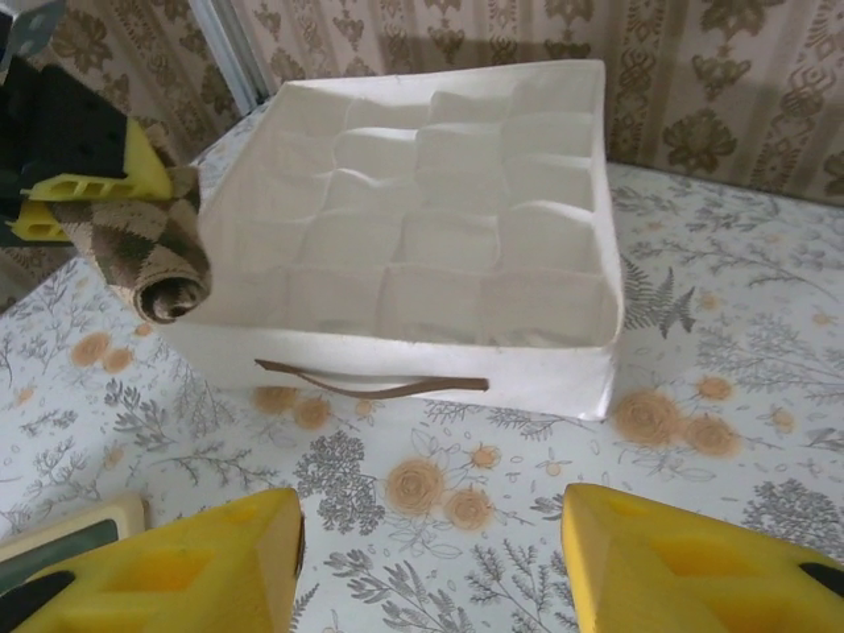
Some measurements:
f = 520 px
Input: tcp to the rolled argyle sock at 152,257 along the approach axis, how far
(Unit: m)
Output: around 0.15m
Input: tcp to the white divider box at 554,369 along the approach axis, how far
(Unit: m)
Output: around 0.19m
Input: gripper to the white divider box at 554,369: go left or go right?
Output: right
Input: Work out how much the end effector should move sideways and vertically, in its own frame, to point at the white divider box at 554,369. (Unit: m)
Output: right by 0.08m, down by 0.09m
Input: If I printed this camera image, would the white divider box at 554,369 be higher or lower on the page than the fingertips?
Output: higher
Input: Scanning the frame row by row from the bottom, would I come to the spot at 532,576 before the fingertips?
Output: yes
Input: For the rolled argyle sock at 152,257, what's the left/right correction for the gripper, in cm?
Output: left by 12cm
